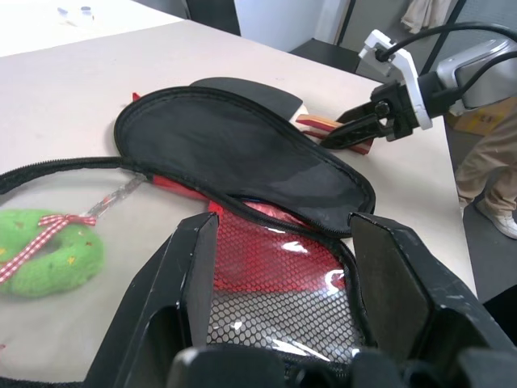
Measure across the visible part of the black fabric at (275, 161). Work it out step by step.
Actual size ≈ 27.4 cm
Edges: (128, 106), (374, 199)
Size in the image = √((374 - 128)² + (199 - 106)²) = 263 px
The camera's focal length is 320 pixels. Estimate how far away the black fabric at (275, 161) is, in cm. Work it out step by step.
Distance from the camera = focal length × actual size / size in the image = 320 × 27.4 / 263 = 33.3 cm
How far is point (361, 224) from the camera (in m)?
0.097
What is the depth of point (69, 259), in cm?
19.1
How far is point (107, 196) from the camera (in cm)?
25.2
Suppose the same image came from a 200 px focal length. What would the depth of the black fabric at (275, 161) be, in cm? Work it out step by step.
Distance from the camera = focal length × actual size / size in the image = 200 × 27.4 / 263 = 20.8 cm
